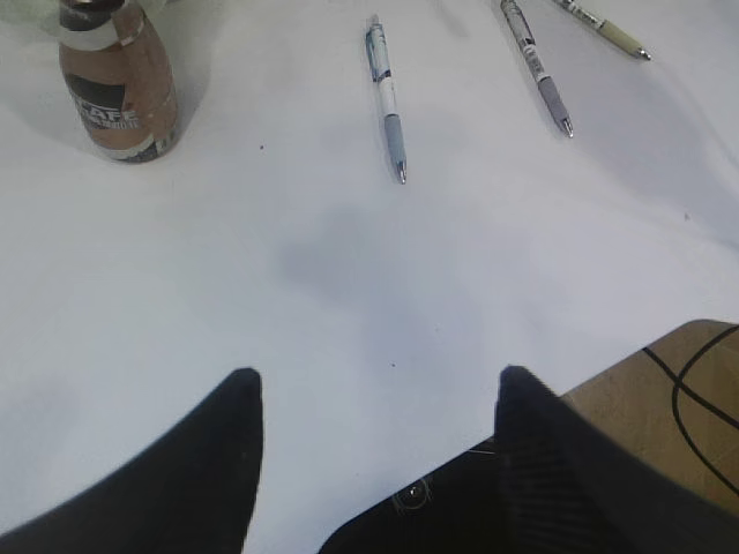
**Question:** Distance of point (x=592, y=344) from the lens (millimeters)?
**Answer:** Its depth is about 416 millimeters.

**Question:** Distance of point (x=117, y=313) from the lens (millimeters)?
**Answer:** Its depth is about 349 millimeters.

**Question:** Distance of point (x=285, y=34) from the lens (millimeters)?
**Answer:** Its depth is about 445 millimeters.

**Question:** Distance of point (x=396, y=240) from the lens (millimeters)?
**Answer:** Its depth is about 408 millimeters.

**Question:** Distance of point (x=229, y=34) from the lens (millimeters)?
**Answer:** Its depth is about 433 millimeters.

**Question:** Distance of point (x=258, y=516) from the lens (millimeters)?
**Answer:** Its depth is about 331 millimeters.

